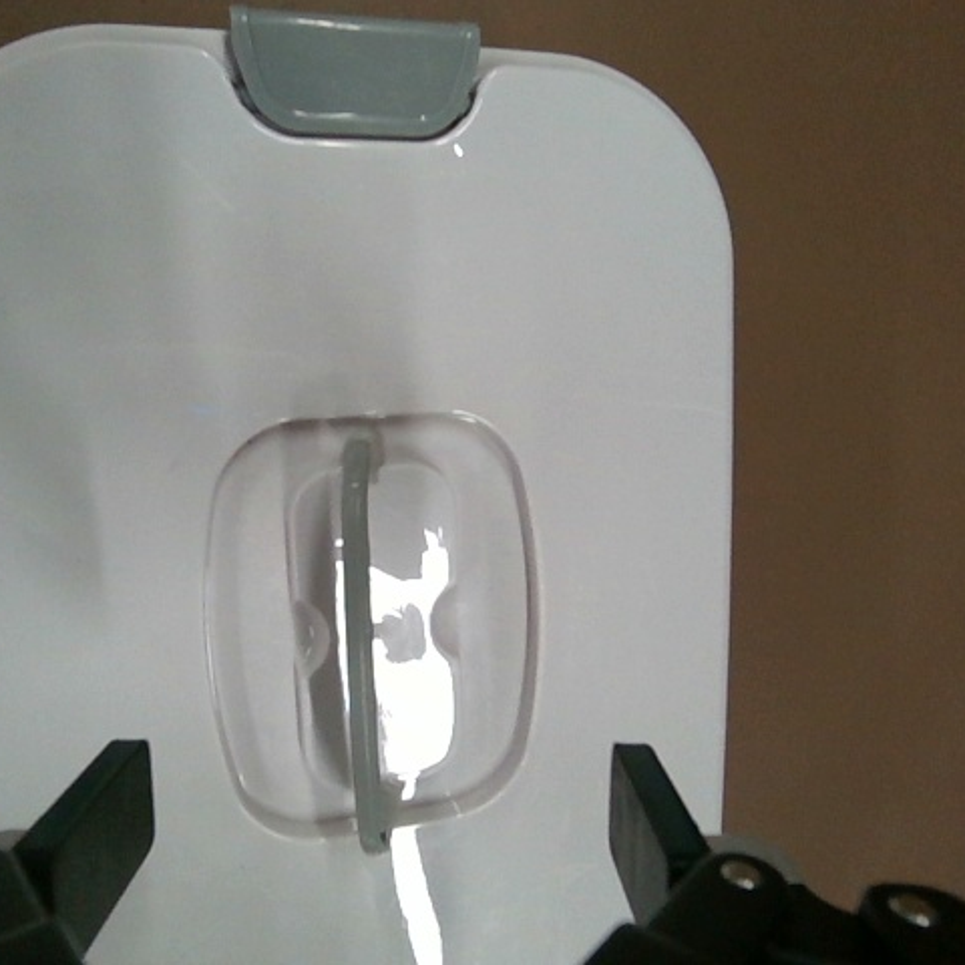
how far to strafe and how far to raise or lower to aim at the grey clip near (324, 75)
a: left by 2 cm, then down by 17 cm b: left by 2 cm, then up by 17 cm
b: left by 2 cm, then up by 17 cm
For the TCP to reach the handle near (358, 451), what translation is needed in the TCP frame?
a: left by 1 cm, then up by 7 cm, then forward by 6 cm b: left by 1 cm, then down by 7 cm, then forward by 6 cm
a: left by 1 cm, then up by 7 cm, then forward by 6 cm
How much farther forward along the tool axis is the grey clip near (324, 75) than the fingertips?
a: 3 cm b: 5 cm
b: 5 cm
